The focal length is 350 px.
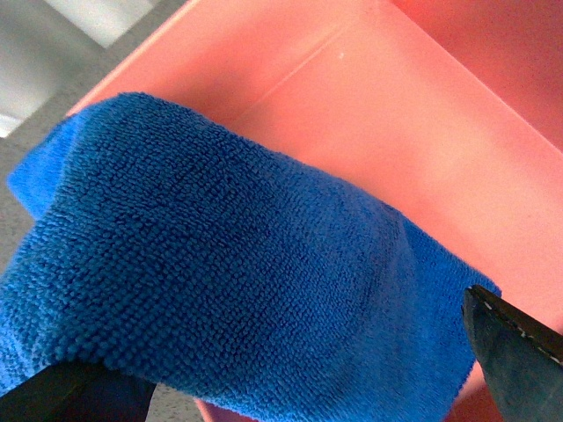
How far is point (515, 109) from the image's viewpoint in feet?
0.772

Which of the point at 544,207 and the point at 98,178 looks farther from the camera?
the point at 544,207

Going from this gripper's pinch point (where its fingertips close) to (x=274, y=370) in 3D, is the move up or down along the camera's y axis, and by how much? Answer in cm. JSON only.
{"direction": "down", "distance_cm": 2.1}

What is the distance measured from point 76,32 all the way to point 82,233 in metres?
0.393

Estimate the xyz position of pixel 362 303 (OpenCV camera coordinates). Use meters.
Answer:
(0.031, 0.034, 0.133)

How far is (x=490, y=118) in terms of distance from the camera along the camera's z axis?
24.3 cm

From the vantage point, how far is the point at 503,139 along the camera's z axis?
237 millimetres

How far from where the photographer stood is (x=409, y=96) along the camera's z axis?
0.866 feet

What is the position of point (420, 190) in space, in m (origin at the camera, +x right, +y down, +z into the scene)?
(0.098, -0.018, 0.248)

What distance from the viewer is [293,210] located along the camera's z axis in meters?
0.119

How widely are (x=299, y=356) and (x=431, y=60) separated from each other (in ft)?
0.820

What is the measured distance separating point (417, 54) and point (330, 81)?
2.71 inches

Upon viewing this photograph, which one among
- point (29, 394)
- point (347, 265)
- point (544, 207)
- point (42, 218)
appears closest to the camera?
point (29, 394)

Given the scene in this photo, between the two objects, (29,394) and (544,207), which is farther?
(544,207)

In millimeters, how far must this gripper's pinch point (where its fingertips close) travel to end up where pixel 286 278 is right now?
11

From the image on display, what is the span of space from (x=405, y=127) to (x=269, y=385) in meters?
0.221

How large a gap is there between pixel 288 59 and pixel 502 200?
7.25 inches

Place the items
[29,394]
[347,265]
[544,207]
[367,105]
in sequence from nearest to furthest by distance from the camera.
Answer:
[29,394], [347,265], [544,207], [367,105]

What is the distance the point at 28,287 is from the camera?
7.5cm

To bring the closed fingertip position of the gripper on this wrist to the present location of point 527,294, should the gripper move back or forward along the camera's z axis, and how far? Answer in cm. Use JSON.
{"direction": "forward", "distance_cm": 11.6}

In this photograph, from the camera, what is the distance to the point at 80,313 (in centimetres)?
7.2

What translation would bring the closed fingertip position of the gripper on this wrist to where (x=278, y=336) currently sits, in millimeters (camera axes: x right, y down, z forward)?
(-9, 12, 0)

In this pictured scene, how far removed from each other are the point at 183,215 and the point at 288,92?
0.754 ft

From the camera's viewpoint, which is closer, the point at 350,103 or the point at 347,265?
the point at 347,265

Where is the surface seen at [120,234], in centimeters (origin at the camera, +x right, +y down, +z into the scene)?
(-3.7, 0.4, 8.1)

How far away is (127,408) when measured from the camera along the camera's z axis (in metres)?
0.079

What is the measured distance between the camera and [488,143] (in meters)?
0.240
